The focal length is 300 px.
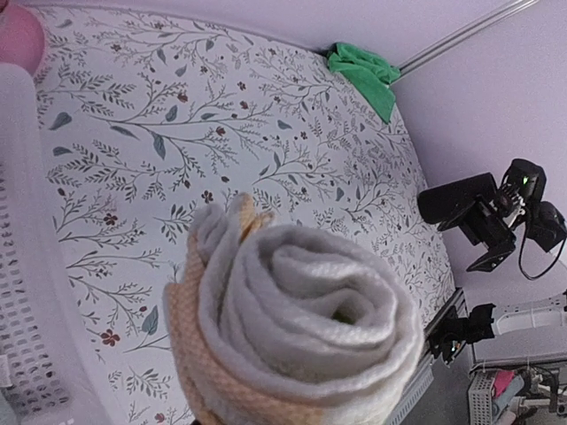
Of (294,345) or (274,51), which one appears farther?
(274,51)

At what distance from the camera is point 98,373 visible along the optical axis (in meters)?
0.163

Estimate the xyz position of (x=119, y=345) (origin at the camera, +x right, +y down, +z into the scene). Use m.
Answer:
(-0.167, 0.142, 0.259)

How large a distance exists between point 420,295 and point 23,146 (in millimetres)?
756

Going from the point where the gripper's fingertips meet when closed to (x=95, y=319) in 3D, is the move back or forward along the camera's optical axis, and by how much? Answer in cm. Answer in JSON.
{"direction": "forward", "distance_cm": 15.9}

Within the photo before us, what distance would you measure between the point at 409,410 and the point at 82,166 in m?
0.733

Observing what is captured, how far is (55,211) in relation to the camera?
0.255 meters

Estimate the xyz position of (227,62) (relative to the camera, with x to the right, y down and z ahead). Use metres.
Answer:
(-0.091, -0.247, 0.465)

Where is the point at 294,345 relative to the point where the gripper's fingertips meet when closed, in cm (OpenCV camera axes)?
(0.3, -2.1, -3.1)

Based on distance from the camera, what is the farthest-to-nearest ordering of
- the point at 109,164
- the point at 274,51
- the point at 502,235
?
1. the point at 274,51
2. the point at 502,235
3. the point at 109,164

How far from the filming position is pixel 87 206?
0.915 ft

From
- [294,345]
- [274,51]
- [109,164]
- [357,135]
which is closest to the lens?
[294,345]

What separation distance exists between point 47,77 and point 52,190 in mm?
151

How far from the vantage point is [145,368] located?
0.268 meters

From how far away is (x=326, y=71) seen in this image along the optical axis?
65.9 centimetres

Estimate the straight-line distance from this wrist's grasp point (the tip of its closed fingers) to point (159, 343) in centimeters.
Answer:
25.2

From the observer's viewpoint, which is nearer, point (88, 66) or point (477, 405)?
point (88, 66)

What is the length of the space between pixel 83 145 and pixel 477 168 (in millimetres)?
927

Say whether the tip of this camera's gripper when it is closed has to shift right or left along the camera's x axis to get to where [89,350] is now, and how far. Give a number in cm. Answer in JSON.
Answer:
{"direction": "left", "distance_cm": 13.3}

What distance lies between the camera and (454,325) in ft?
2.136

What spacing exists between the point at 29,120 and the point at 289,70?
494 mm

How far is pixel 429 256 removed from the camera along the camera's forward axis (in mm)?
728

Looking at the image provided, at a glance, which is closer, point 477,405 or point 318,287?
point 318,287

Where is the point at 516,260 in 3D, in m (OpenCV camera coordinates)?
(0.703, 0.156, 0.704)

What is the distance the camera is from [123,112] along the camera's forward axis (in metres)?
0.331

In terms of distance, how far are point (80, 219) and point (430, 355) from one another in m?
0.750

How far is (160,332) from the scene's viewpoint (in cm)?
29.2
